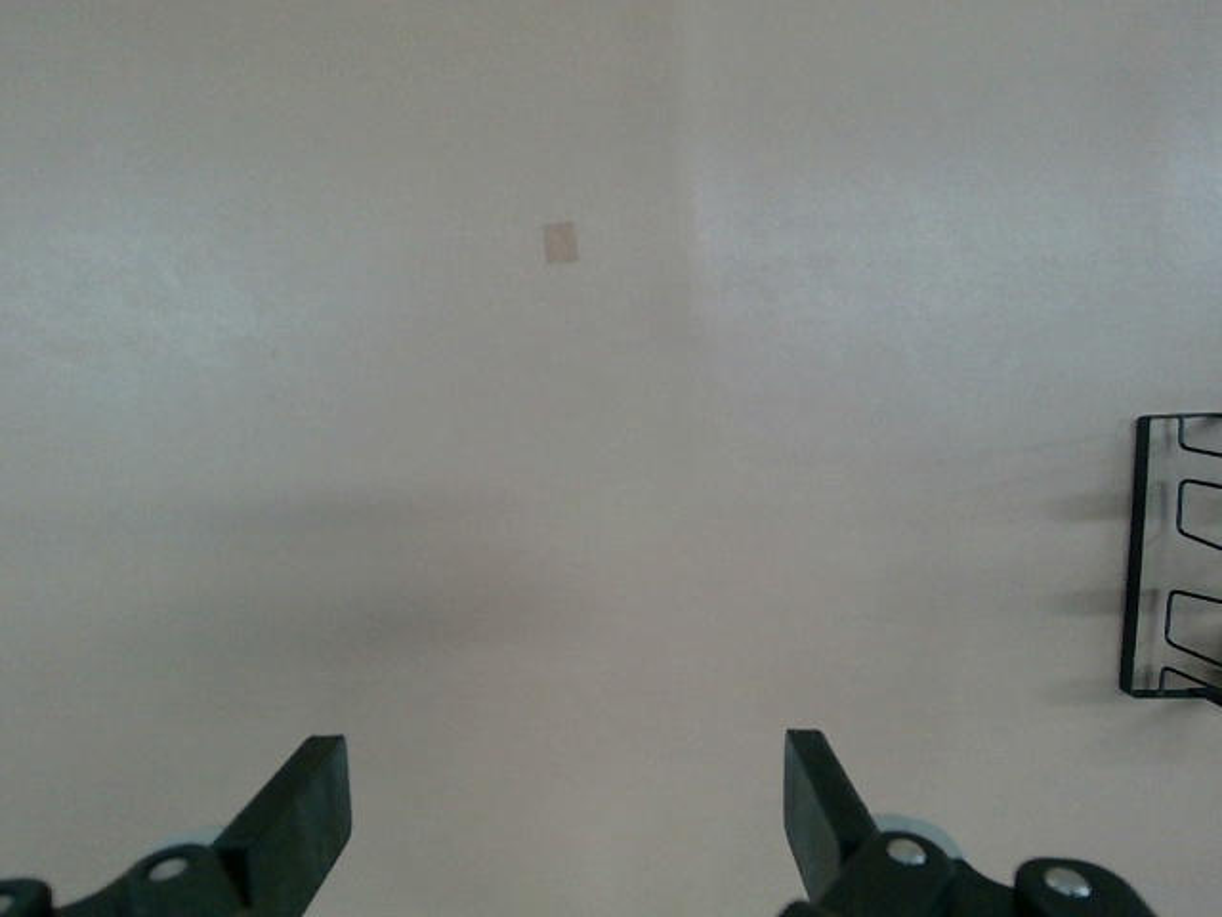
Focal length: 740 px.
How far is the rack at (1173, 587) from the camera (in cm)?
59.8
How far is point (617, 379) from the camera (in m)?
0.566
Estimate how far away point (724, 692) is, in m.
0.597
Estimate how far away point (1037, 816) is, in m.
0.610
